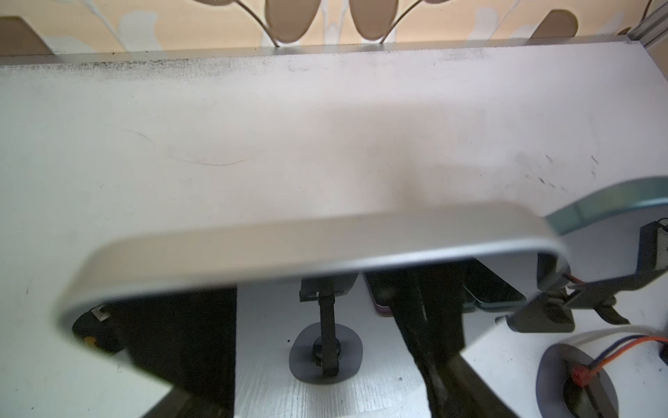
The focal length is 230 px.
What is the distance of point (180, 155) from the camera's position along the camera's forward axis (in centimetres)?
25.6

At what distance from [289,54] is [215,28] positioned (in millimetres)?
96

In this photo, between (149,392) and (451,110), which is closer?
(149,392)

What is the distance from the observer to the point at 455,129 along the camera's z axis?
30.9 centimetres

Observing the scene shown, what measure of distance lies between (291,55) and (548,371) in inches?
17.49

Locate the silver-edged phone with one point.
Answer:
(307, 249)

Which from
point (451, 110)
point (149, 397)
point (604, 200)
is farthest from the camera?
point (451, 110)

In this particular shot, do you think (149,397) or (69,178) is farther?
(69,178)

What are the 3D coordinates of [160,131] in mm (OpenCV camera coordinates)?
(-194, -80, 261)

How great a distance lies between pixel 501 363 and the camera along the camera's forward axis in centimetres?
22.8

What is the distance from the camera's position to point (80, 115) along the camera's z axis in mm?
257

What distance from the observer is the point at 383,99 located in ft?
1.019

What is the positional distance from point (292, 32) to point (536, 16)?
1.283ft

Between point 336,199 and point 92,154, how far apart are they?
0.261m

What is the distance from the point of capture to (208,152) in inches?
10.25

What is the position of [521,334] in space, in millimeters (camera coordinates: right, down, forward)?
(192, 121, 239)

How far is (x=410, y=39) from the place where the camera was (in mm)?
368

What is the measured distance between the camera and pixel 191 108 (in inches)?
10.81
